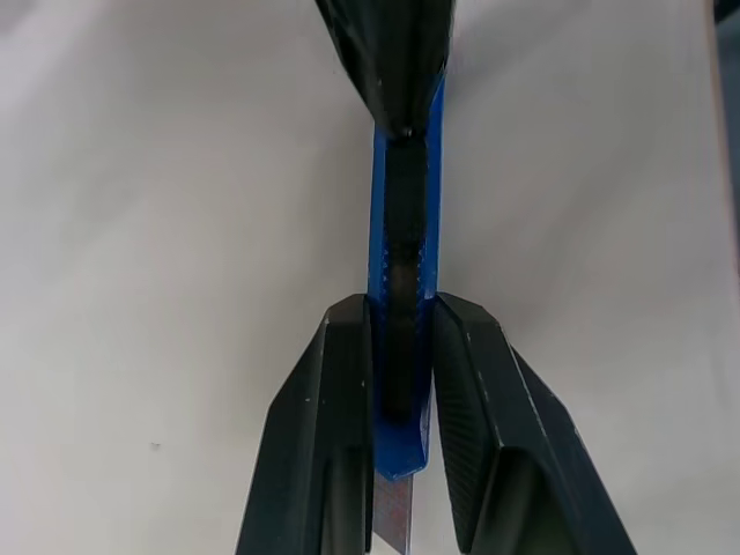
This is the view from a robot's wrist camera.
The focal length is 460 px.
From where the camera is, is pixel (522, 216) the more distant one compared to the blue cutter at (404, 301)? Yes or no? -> yes
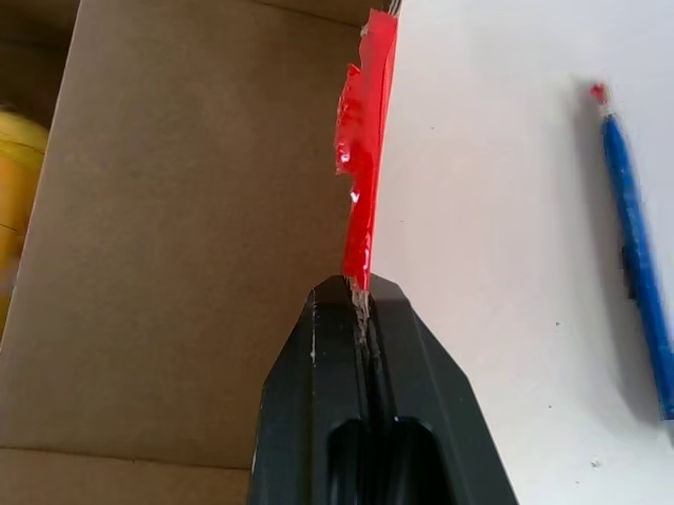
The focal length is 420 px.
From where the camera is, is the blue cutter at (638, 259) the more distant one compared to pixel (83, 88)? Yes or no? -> yes
